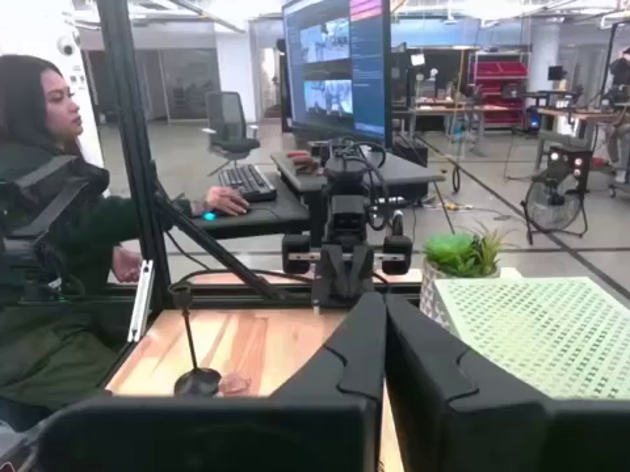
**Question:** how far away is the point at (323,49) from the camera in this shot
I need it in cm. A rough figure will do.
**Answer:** 127

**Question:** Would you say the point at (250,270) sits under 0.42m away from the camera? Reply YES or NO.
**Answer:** NO.

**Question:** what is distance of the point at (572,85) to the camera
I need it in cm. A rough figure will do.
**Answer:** 469

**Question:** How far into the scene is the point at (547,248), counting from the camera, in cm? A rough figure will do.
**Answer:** 303

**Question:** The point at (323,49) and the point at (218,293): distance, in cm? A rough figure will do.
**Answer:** 81

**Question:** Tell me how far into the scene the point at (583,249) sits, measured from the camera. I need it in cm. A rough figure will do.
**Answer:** 302

